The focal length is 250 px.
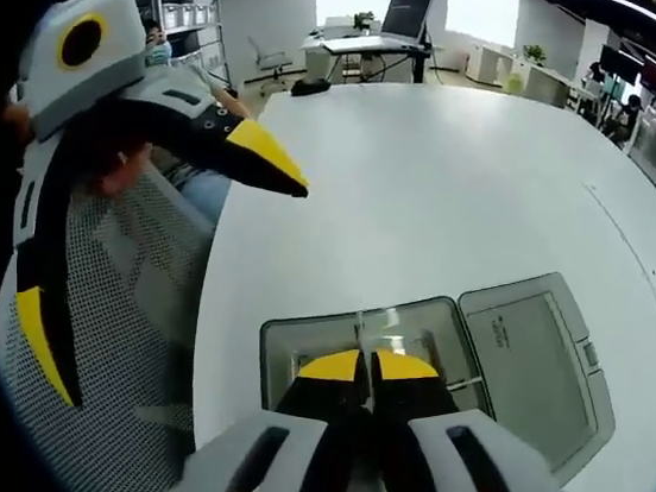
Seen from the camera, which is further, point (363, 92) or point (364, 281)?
point (363, 92)

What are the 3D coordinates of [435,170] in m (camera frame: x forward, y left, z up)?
(0.292, -0.137, 0.098)

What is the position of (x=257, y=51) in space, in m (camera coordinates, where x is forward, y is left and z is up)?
(3.227, 1.345, 3.290)

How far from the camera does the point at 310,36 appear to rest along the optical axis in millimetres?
2470

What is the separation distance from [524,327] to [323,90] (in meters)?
0.620

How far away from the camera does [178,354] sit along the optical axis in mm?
182

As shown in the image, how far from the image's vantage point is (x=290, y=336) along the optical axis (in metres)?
0.147

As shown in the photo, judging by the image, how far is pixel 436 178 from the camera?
0.919ft

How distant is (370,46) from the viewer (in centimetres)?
51.8

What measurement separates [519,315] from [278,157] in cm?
18.7

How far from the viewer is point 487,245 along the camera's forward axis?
0.210 metres

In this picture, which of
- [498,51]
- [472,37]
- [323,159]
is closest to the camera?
[323,159]

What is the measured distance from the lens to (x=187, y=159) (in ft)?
0.386

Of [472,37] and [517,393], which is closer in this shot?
[517,393]

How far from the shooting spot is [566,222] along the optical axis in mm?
213

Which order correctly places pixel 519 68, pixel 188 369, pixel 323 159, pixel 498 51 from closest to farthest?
pixel 188 369 < pixel 323 159 < pixel 519 68 < pixel 498 51

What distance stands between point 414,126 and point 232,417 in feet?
1.510

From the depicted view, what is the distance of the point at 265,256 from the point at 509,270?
23.1 centimetres

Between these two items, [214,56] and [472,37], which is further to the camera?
[472,37]

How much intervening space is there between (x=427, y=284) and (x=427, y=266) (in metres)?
0.018

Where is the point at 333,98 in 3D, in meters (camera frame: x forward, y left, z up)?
(0.498, -0.004, 0.334)

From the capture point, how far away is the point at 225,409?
145 millimetres

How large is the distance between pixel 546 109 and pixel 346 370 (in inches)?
38.20
